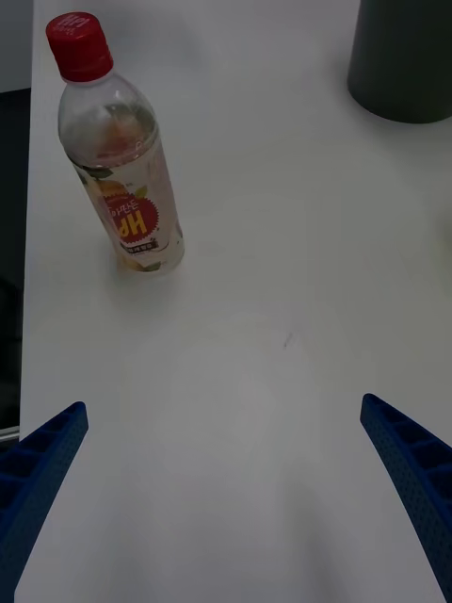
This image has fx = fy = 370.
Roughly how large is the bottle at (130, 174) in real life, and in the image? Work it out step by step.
Real size ≈ 20.1 cm
Opposite edges: (53, 20), (176, 265)
Apparent size = √((176 - 53)² + (265 - 20)²) = 274 px
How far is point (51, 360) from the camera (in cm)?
31.7
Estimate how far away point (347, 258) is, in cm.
36.5
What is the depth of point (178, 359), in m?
0.316
